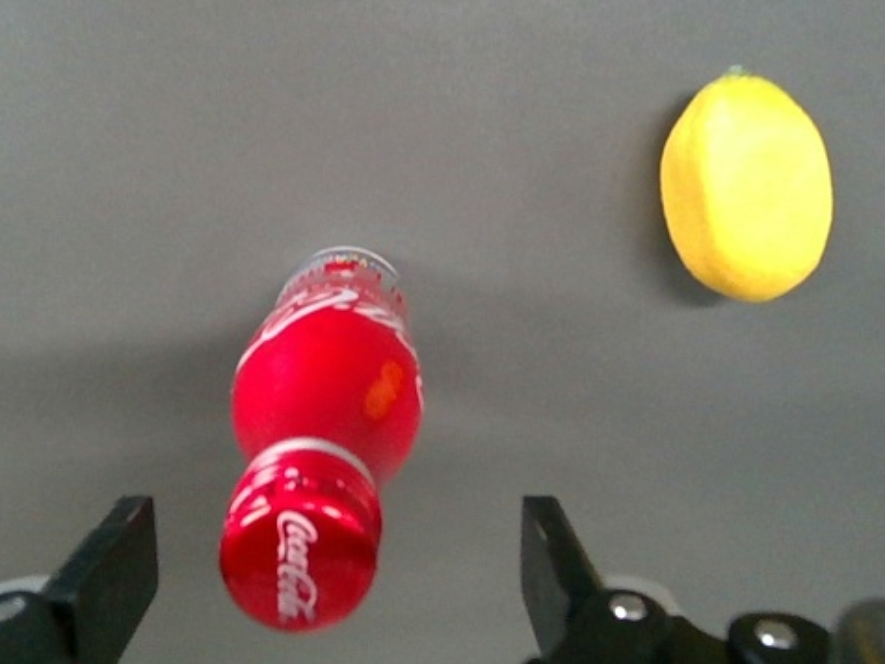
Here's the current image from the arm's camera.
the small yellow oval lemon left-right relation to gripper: right
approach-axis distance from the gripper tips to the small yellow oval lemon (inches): 4.2
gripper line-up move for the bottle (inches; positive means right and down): (+0.0, -1.1)
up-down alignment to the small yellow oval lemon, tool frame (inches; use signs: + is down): -3.0
